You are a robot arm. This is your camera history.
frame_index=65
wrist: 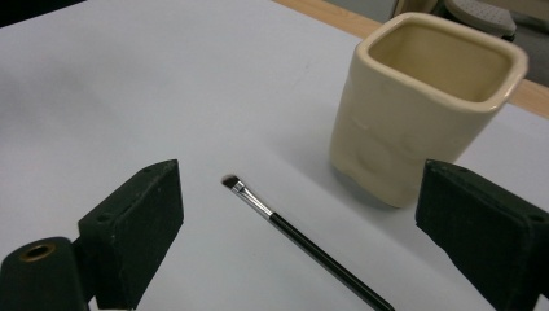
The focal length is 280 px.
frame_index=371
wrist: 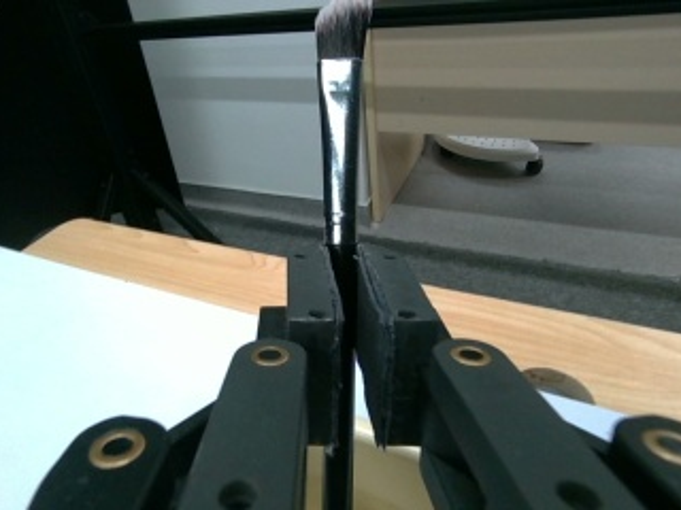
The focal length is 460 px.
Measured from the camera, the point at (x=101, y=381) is 0.309 m away.
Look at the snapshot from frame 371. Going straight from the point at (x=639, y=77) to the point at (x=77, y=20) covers 1.365 m.
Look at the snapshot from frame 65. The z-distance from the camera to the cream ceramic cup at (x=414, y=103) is 0.146 m.
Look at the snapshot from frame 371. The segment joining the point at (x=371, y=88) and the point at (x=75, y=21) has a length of 0.803 m.
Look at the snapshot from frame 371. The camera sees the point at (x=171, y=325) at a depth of 0.350 m.
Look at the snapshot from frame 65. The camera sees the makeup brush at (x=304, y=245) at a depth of 0.198 m.
